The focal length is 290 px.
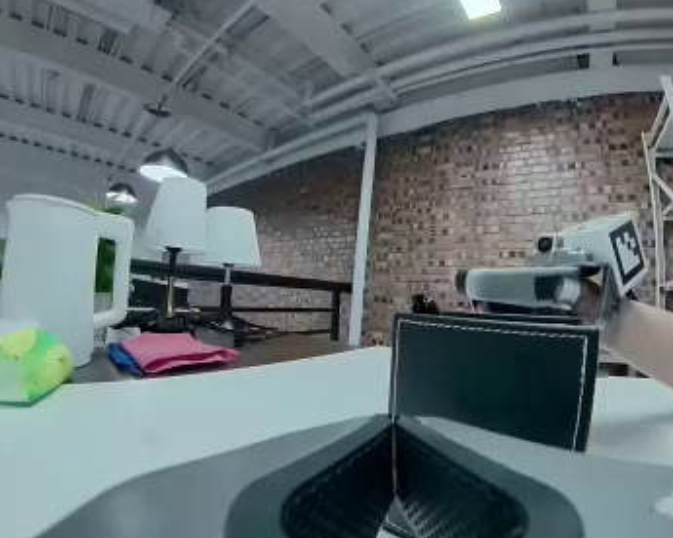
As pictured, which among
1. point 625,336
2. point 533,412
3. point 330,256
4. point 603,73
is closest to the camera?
point 533,412

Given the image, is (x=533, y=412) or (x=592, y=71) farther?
(x=592, y=71)

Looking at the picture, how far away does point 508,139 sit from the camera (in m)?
2.02

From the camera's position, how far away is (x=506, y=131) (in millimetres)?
2030

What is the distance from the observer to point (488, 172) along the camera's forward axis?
2.11 metres

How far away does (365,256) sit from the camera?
2.71 meters

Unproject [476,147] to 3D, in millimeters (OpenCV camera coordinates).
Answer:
(1160, -1049, 2192)

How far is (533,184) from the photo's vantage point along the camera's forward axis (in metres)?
1.85

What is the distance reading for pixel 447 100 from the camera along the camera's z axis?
2396 mm

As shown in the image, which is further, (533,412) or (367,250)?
(367,250)

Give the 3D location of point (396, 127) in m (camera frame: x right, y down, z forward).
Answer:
(0.567, -1.415, 2.709)

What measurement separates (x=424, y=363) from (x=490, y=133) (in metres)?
2.59

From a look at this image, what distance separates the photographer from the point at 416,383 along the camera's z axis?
0.619 ft

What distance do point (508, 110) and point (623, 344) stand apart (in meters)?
2.62

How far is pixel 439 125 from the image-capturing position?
96.21 inches

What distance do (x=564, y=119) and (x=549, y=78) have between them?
439mm

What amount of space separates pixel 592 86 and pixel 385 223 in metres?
2.15

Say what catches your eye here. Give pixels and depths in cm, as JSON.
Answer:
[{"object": "holder", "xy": [496, 381], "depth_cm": 14.5}]
